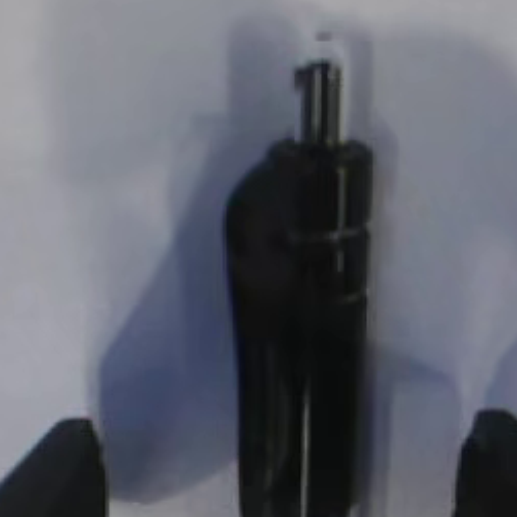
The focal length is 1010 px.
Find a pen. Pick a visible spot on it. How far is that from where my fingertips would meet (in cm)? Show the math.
Where the fingertips would meet: pixel (270, 444), depth ≈ 12.1 cm
Pen: pixel (307, 398), depth ≈ 11.1 cm
Ahead = object depth − fingertip depth = 11.1 − 12.1 = -1.0 cm
Right of the fingertips ≈ 0.4 cm
Down from the fingertips ≈ -0.7 cm
Total distance = √(ahead² + right² + down²) = √((-1.0)² + 0.4² + (-0.7)²) = 1.3 cm
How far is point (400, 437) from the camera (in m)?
0.122
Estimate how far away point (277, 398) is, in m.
0.112
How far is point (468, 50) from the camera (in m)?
0.106
